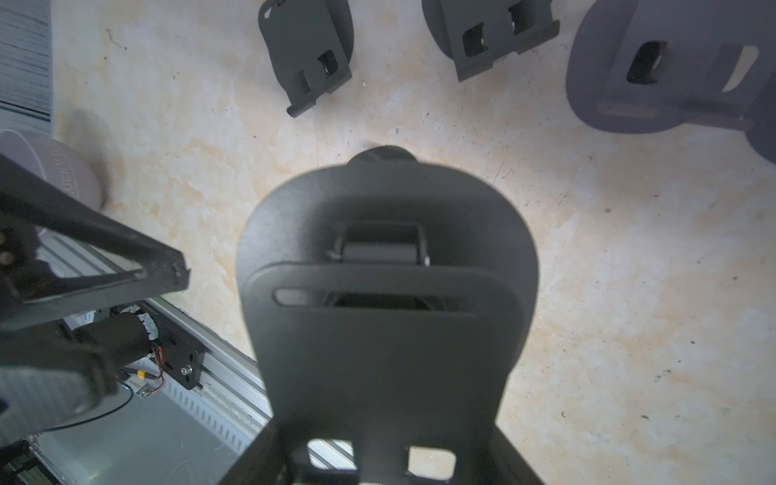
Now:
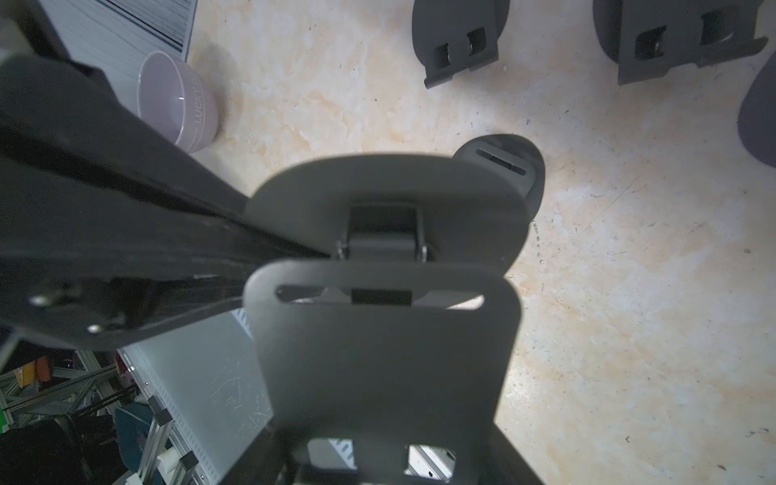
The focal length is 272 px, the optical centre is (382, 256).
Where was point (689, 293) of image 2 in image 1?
[573, 261]
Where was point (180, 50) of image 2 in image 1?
[48, 120]
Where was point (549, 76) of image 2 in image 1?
[405, 84]
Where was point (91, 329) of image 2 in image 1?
moved
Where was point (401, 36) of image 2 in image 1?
[263, 70]
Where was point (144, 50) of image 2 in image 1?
[1, 130]
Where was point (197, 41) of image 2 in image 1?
[61, 110]
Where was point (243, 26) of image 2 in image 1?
[105, 85]
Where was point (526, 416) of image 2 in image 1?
hidden
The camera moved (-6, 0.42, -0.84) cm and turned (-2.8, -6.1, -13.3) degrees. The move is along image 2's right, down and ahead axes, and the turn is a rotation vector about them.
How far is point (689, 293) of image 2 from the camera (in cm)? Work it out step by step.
Same point in image 1: (573, 261)
Lens distortion: small
Without the rotation = (573, 261) rotated by (2.8, 6.1, 13.3) degrees = (613, 299)
Shift in x = 613 − 689 = -76 px
Pixels from centre = 613 − 382 = 231 px
Depth = (focal length × move right − pixels from centre × move ahead) / shift = (272 × (-6) − 231 × (-0.84)) / (-76) = (-1632 − (-194.04)) / (-76) = -1437.96 / (-76) = 18.9 cm
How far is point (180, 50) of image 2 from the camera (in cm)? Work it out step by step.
Same point in image 1: (48, 120)
Lens distortion: small, but non-square pixels can throw off triangulation
Depth ≈ 41.9 cm
